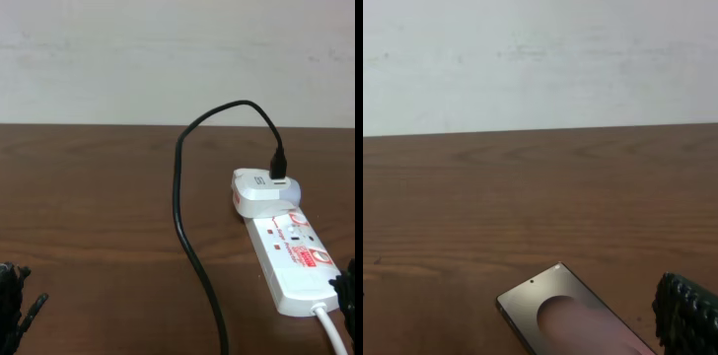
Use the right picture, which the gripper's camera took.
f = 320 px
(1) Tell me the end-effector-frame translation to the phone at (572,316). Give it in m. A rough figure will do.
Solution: right: 0.05; down: 0.14; forward: 0.11
